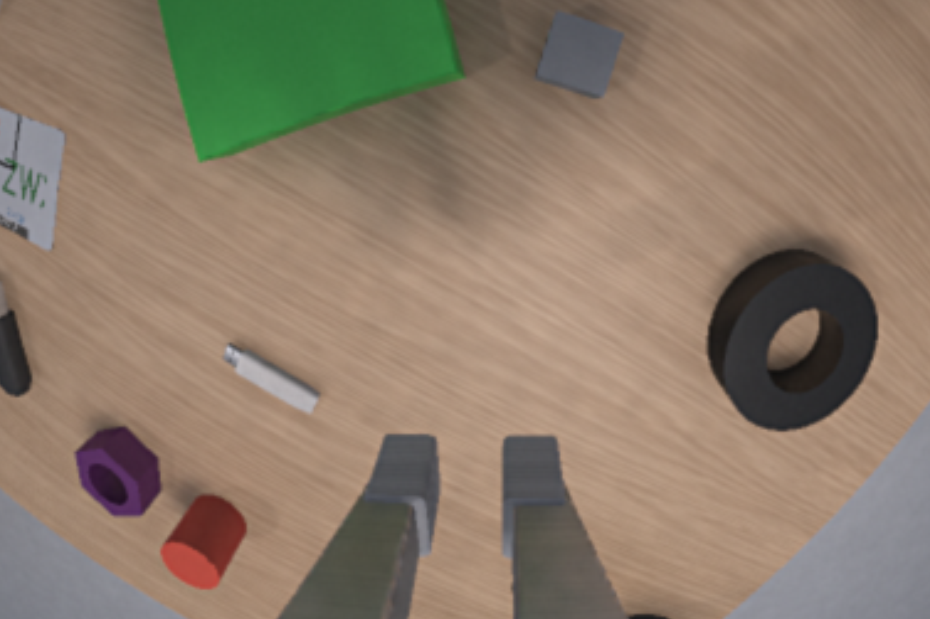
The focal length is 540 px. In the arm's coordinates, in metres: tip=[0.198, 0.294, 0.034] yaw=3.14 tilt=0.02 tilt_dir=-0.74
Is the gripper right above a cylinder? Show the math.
Cylinder: at (203, 541)
Going straight down, the gripper lands at: (489, 307)
Gap right in the image: about -0.124 m
Gap up in the image: about -0.096 m
Image right, in the arm's axes = (cos(yaw), sin(yaw)) = (cos(3.14), sin(3.14)) = (-1.000, 0.002)
Image up, in the arm's axes = (-sin(yaw), cos(yaw)) = (-0.002, -1.000)
Move = gap right * image right + gap up * image up = -0.124 * (-1.000, 0.002) + (-0.096) * (-0.002, -1.000) = (0.124, 0.096) m
Target = tip + move = (0.198, 0.294) + (0.124, 0.096) = (0.322, 0.390) m
Distance to move = sqrt(0.124^2 + 0.096^2) = 0.157 m
Lined up (within 0.02 m)? 0.157 >= 0.02, so no
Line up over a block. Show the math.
Block: at (578, 55)
Going straight down, the gripper lands at: (489, 307)
Gap right in the image: about 0.026 m
Gap up in the image: about 0.081 m
Image right, in the arm's axes = (cos(yaw), sin(yaw)) = (cos(3.14), sin(3.14)) = (-1.000, 0.002)
Image up, in the arm's axes = (-sin(yaw), cos(yaw)) = (-0.002, -1.000)
Move = gap right * image right + gap up * image up = 0.026 * (-1.000, 0.002) + 0.081 * (-0.002, -1.000) = (-0.026, -0.081) m
Target = tip + move = (0.198, 0.294) + (-0.026, -0.081) = (0.172, 0.213) m
Distance to move = sqrt((-0.026)^2 + (-0.081)^2) = 0.085 m
Already lined up (within 0.02 m)? 0.085 >= 0.02, so no
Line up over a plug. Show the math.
Plug: at (272, 378)
Going straight down, the gripper lands at: (489, 307)
Gap right in the image: about -0.082 m
Gap up in the image: about -0.025 m
Image right, in the arm's axes = (cos(yaw), sin(yaw)) = (cos(3.14), sin(3.14)) = (-1.000, 0.002)
Image up, in the arm's axes = (-sin(yaw), cos(yaw)) = (-0.002, -1.000)
Move = gap right * image right + gap up * image up = -0.082 * (-1.000, 0.002) + (-0.025) * (-0.002, -1.000) = (0.082, 0.025) m
Target = tip + move = (0.198, 0.294) + (0.082, 0.025) = (0.280, 0.319) m
Distance to move = sqrt(0.082^2 + 0.025^2) = 0.086 m
Already lined up (within 0.02 m)? 0.086 >= 0.02, so no
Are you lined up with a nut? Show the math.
Nut: at (127, 464)
Going straight down, the gripper lands at: (489, 307)
Gap right in the image: about -0.164 m
Gap up in the image: about -0.068 m
Image right, in the arm's axes = (cos(yaw), sin(yaw)) = (cos(3.14), sin(3.14)) = (-1.000, 0.002)
Image up, in the arm's axes = (-sin(yaw), cos(yaw)) = (-0.002, -1.000)
Move = gap right * image right + gap up * image up = -0.164 * (-1.000, 0.002) + (-0.068) * (-0.002, -1.000) = (0.164, 0.068) m
Target = tip + move = (0.198, 0.294) + (0.164, 0.068) = (0.362, 0.362) m
Distance to move = sqrt(0.164^2 + 0.068^2) = 0.178 m
Lined up (within 0.02 m)? 0.178 >= 0.02, so no
